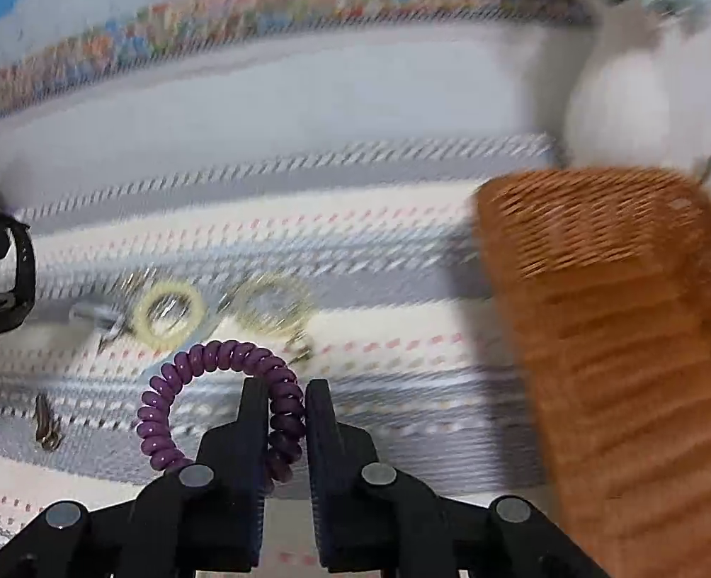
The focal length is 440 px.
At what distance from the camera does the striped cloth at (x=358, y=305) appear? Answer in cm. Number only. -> 28.1
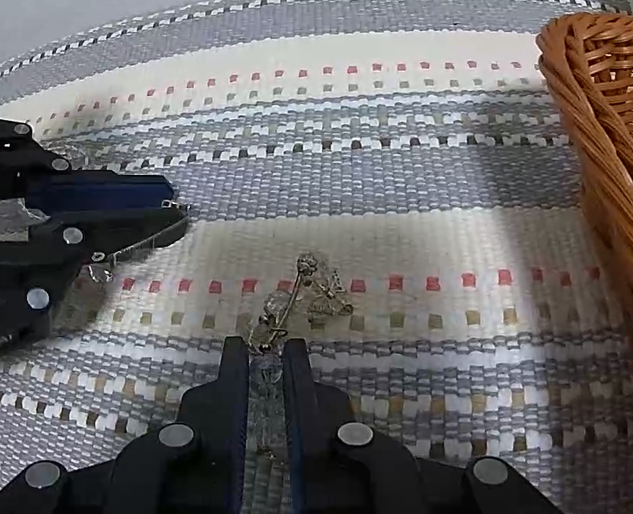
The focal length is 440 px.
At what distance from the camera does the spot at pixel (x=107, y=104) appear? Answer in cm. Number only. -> 22.8
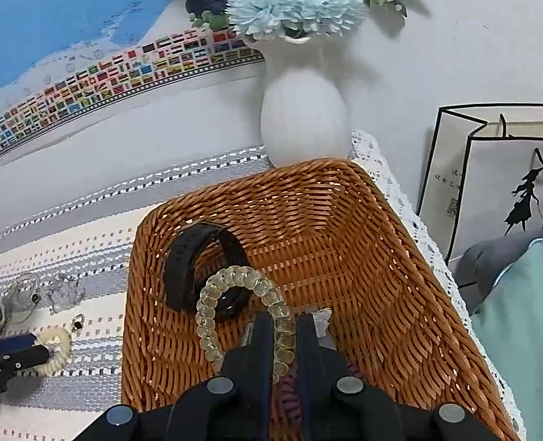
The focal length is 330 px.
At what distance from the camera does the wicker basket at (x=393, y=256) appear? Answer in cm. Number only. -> 19.9
